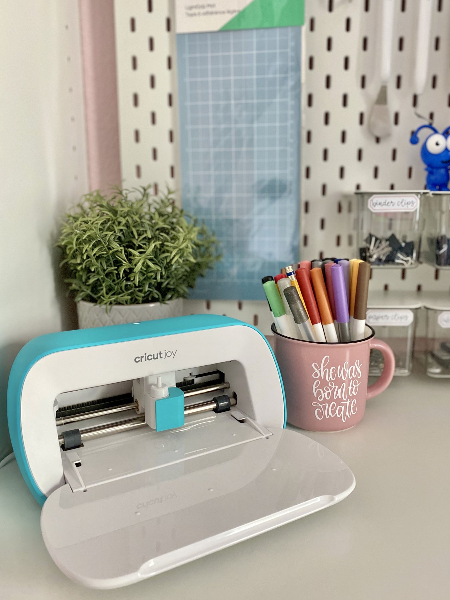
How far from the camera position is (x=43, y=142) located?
2.26 feet

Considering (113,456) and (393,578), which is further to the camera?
(113,456)

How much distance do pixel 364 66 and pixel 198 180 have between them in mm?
324

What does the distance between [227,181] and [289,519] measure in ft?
1.87

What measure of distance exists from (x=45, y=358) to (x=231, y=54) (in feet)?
1.91

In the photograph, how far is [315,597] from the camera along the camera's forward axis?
38 cm

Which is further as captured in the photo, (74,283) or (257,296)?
(257,296)

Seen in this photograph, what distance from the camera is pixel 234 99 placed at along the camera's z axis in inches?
32.4

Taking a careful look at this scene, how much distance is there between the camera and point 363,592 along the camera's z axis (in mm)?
379

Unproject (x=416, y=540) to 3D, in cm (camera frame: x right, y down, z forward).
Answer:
(16, 20, 43)

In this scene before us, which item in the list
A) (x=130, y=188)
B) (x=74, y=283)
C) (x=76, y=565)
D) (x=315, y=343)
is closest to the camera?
(x=76, y=565)

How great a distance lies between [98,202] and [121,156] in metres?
0.16

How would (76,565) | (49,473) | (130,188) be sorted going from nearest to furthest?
(76,565)
(49,473)
(130,188)

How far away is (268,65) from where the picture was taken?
0.81 meters

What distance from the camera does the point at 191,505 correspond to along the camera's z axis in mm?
434

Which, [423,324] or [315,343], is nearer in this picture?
[315,343]

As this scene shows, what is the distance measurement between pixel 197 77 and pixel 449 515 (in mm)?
703

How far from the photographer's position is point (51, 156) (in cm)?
72

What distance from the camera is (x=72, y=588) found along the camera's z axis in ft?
1.27

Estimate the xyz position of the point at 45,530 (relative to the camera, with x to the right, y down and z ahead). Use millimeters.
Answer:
(-140, 179, 398)

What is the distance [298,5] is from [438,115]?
0.29m

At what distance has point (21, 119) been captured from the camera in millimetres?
625

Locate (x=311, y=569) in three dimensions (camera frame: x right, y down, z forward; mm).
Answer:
(68, 211, 402)
